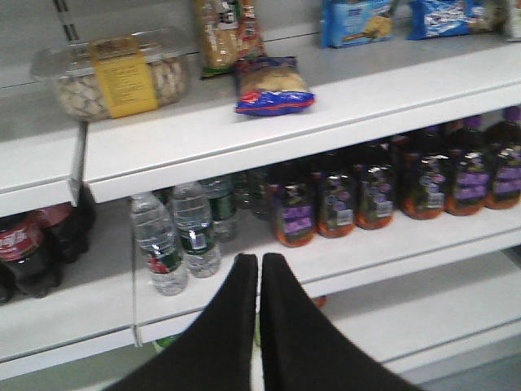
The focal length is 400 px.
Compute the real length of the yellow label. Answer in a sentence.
The maximum extent of the yellow label is roughly 4.9 inches.
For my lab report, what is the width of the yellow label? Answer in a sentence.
A gripper closing on the yellow label needs an opening of about 2.8 inches.
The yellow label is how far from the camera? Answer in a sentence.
The yellow label is at a depth of 22.6 inches.
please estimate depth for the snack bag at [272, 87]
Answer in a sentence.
The depth of the snack bag at [272, 87] is 22.5 inches.
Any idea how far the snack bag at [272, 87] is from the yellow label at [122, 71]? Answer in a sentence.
The snack bag at [272, 87] and the yellow label at [122, 71] are 8.4 inches apart.
